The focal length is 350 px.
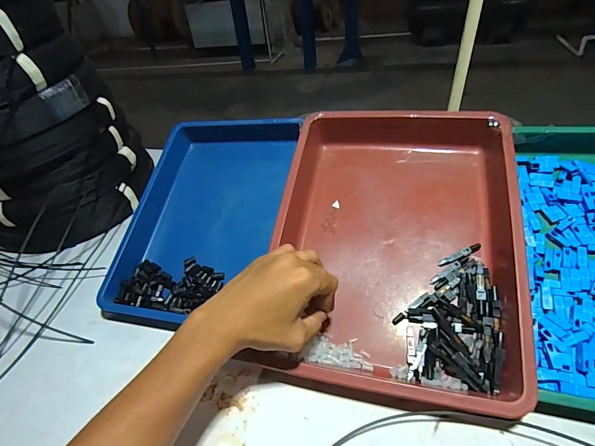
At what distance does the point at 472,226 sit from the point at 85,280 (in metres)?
0.553

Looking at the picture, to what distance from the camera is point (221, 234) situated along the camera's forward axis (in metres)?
0.495

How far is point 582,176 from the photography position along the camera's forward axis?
0.417 m

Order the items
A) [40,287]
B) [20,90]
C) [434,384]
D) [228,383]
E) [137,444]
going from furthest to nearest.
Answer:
[40,287], [20,90], [228,383], [434,384], [137,444]

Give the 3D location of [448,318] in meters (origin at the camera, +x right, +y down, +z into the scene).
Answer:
(0.164, 0.103, 0.374)

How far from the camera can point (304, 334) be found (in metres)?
0.311

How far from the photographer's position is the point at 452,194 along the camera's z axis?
1.484 feet

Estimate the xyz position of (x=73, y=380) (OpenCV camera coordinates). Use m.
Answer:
(-0.261, 0.184, 0.402)

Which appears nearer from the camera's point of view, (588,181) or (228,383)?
(228,383)

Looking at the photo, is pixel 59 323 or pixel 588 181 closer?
pixel 588 181

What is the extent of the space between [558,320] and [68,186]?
0.676m

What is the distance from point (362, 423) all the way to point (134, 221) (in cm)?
39.0

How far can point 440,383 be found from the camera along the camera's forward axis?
338mm

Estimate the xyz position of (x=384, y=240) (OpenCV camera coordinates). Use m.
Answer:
(0.111, 0.022, 0.438)

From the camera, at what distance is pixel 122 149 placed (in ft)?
2.033

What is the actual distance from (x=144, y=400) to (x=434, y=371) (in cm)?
26.8

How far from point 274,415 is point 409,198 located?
306 mm

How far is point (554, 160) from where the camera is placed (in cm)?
43.7

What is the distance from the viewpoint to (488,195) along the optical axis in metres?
0.427

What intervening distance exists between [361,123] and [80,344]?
478 mm

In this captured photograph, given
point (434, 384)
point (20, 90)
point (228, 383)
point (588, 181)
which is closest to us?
point (434, 384)

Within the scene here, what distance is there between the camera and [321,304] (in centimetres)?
33.8
